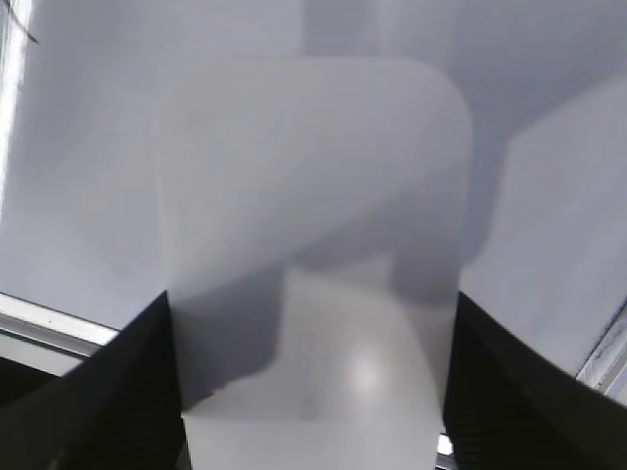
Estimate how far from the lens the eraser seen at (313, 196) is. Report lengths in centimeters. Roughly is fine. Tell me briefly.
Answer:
Roughly 10 cm from the viewpoint.
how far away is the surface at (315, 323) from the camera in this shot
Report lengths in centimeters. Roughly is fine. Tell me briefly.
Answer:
Its depth is about 10 cm.
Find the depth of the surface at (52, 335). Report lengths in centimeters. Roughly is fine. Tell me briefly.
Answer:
It's 21 cm away.
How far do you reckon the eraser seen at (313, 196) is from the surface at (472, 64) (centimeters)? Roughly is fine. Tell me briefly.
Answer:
Around 10 cm.
